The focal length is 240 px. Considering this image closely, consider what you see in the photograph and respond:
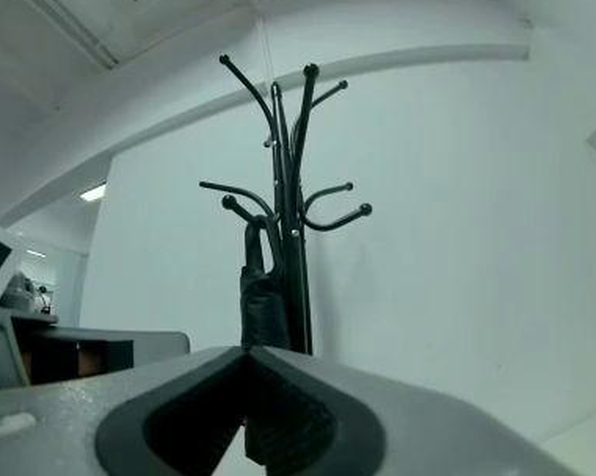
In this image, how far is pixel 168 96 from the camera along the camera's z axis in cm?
114.4

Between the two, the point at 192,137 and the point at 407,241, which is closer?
the point at 407,241

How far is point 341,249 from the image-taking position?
719mm

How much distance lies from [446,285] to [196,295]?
0.773 meters

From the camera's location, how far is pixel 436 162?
0.750 metres

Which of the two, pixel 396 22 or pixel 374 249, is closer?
pixel 374 249

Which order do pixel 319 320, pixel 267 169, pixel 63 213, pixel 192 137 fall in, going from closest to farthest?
1. pixel 319 320
2. pixel 267 169
3. pixel 192 137
4. pixel 63 213

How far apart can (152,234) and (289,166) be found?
2.499ft

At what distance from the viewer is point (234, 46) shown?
1.170 m

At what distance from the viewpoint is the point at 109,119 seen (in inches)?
49.69

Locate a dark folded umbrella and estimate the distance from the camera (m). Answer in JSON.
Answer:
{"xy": [259, 296], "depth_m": 0.322}

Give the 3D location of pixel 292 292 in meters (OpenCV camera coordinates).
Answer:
(-0.007, 0.082, 0.358)

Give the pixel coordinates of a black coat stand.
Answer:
[290, 163]

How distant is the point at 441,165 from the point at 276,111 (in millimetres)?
584

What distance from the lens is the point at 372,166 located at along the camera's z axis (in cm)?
78.7

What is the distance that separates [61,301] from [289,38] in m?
5.344

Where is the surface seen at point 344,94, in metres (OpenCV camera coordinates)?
(0.216, -0.602, 0.920)

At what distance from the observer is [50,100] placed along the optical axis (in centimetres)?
178.1

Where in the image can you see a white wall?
[483,249]

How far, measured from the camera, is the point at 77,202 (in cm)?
297.5
